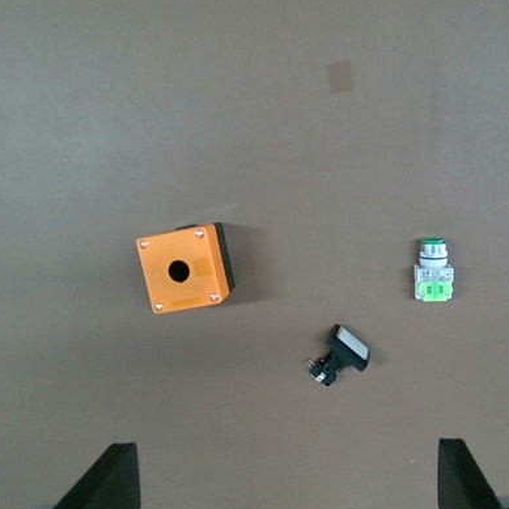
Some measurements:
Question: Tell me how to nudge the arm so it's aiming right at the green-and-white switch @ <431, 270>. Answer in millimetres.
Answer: right: 121 mm and up: 21 mm

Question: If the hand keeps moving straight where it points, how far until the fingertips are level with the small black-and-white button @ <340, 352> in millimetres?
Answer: 365 mm

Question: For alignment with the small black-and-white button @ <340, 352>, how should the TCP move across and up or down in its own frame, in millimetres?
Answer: right: 28 mm and down: 66 mm

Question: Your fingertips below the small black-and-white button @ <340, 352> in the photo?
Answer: yes

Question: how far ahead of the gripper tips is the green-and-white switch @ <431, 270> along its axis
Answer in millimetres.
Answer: 363 mm

